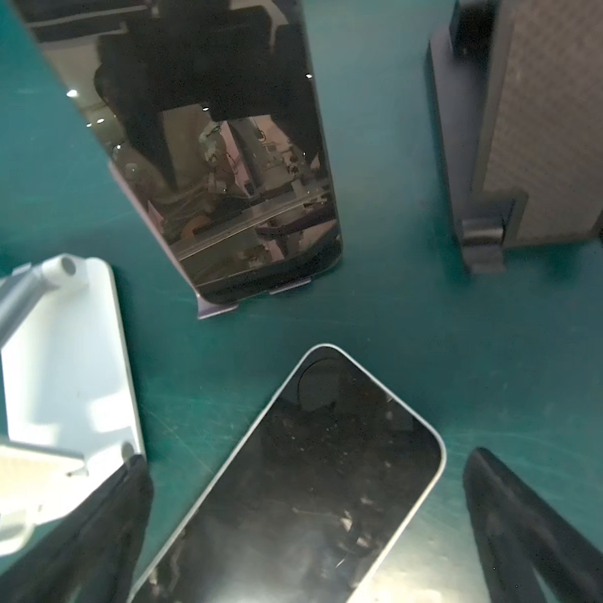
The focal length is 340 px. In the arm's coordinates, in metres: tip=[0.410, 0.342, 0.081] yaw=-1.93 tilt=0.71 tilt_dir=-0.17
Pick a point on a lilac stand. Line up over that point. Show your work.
Lilac stand: at (217, 308)
Going straight down, the gripper lands at: (320, 427)
Offset right in the image ~ -0.050 m
Offset up in the image ~ 0.052 m
Image right, in the arm's axes = (cos(yaw), sin(yaw)) = (cos(-1.93), sin(-1.93)) = (-0.352, -0.936)
Image up, in the arm's axes = (-sin(yaw), cos(yaw)) = (0.936, -0.352)
Move = offset right * image right + offset up * image up = -0.050 * (-0.352, -0.936) + 0.052 * (0.936, -0.352) = (0.066, 0.028) m
Target = tip + move = (0.410, 0.342) + (0.066, 0.028) = (0.476, 0.370) m
Distance to move = sqrt(0.066**2 + 0.028**2) = 0.072 m
Already lined up (within 0.02 m)? 0.072 >= 0.02, so no
